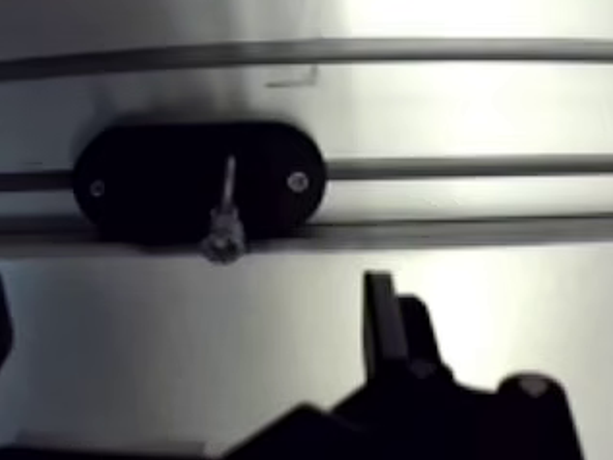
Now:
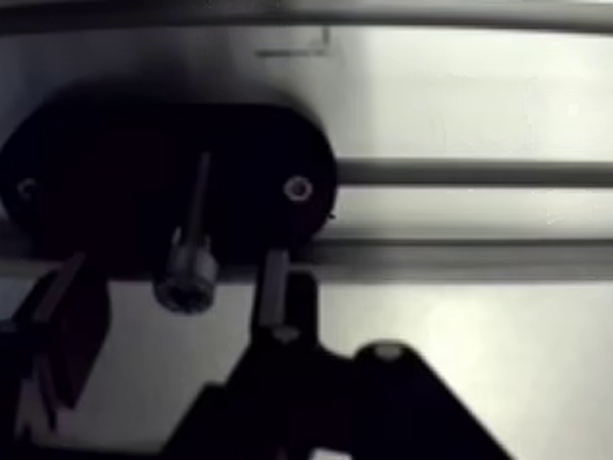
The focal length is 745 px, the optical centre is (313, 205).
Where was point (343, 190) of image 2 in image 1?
[332, 183]
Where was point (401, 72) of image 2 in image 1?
[373, 95]
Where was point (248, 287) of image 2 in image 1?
[265, 259]
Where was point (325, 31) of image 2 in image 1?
[314, 68]
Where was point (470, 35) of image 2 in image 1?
[422, 67]
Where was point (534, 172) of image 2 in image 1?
[476, 166]
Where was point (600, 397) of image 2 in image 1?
[544, 344]
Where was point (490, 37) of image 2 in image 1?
[436, 67]
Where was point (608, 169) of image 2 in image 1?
[533, 161]
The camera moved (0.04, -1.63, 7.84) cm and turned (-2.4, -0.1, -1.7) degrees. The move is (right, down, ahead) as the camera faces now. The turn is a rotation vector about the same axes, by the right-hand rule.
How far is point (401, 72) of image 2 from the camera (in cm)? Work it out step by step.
In image 1: (373, 95)
Lens distortion: small
Corrected for the turn = (373, 95) rotated by (2.4, 0.1, 1.7) degrees = (378, 65)
Parallax in x = 378 - 401 = -23 px
Pixels from centre = 378 - 313 = 65 px
Depth = (focal length * move right - pixels from centre * move ahead) / parallax = (745 * 0.04 - 65 * 7.84) / (-23) = (29.8 - 509.6) / (-23) = -479.8 / (-23) = 20.9 cm
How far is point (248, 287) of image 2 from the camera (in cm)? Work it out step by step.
In image 1: (265, 259)
Lens distortion: small
Corrected for the turn = (265, 259) rotated by (2.4, 0.1, 1.7) degrees = (265, 226)
Parallax in y = 226 - 287 = -61 px
Pixels from centre = 226 - 205 = 21 px
Depth = (focal length * move down - pixels from centre * move ahead) / parallax = (745 * (-1.63) - 21 * 7.84) / (-61) = (-1214.35 - 164.64) / (-61) = -1378.99 / (-61) = 22.6 cm
